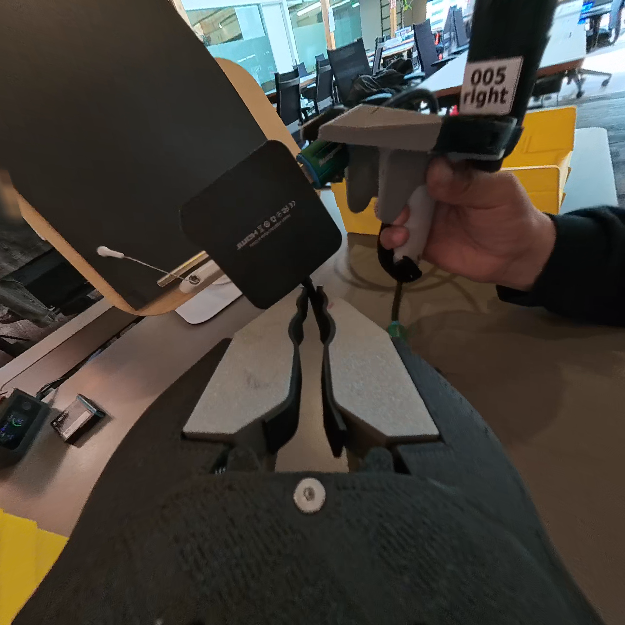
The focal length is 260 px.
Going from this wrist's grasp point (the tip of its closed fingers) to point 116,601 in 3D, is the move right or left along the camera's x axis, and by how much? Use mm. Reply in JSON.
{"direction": "left", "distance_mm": 28}

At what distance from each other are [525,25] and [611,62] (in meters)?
5.775

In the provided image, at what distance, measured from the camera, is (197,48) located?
0.348 metres

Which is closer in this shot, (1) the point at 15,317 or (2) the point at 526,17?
(2) the point at 526,17

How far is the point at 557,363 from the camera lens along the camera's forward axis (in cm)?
22.5

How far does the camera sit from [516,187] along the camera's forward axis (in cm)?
18.1

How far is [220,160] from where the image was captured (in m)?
0.346

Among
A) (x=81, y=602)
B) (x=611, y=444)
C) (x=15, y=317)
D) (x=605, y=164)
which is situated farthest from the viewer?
(x=15, y=317)

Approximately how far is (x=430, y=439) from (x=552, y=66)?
71.53 inches

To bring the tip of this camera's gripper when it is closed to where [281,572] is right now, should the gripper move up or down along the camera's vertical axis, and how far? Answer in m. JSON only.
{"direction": "down", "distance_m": 0.055}

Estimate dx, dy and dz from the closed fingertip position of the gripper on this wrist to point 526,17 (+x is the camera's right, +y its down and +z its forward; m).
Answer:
(0.128, -0.162, 0.004)

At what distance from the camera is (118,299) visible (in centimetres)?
27.7

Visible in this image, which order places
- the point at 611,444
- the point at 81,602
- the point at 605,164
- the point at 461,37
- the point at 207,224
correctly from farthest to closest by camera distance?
the point at 461,37, the point at 605,164, the point at 611,444, the point at 207,224, the point at 81,602

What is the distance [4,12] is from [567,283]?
594mm

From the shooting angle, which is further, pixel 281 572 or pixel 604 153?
pixel 604 153

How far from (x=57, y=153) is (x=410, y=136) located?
33.9 cm

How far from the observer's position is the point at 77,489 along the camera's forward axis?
0.828 feet

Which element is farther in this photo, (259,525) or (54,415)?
(54,415)

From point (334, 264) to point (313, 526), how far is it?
39.1 cm

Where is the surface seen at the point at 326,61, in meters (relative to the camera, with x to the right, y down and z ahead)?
(0.172, -2.969, 3.105)

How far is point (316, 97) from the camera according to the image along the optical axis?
3.222 metres

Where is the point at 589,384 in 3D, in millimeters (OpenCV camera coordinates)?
(219, 57, 207)

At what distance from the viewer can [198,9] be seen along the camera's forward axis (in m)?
4.842

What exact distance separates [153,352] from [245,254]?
12.98 inches

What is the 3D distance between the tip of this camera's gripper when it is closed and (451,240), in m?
0.145

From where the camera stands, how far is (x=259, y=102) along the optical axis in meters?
0.385

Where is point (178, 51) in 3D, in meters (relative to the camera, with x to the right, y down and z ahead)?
(-0.172, -0.335, 0.336)
